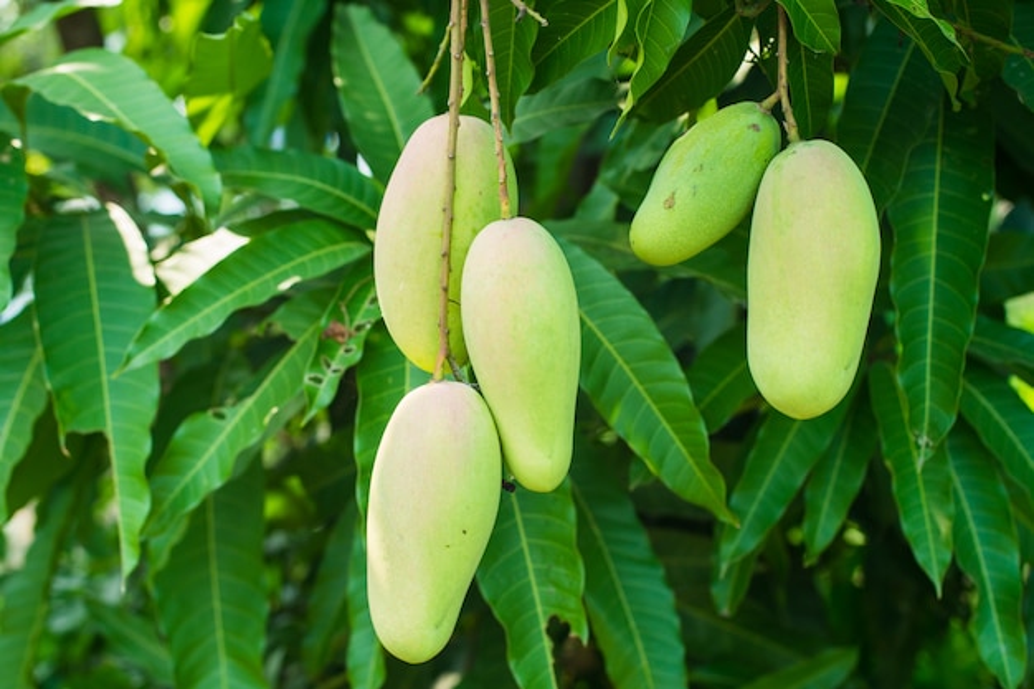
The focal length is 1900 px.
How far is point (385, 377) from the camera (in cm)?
116.7
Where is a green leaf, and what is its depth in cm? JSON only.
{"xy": [96, 349], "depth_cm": 122.8}
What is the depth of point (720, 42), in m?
1.038
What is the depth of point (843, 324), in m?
0.817
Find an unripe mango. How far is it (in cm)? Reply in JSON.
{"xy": [430, 514], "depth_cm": 79.2}
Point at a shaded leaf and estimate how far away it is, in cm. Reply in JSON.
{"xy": [641, 387], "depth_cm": 115.5}
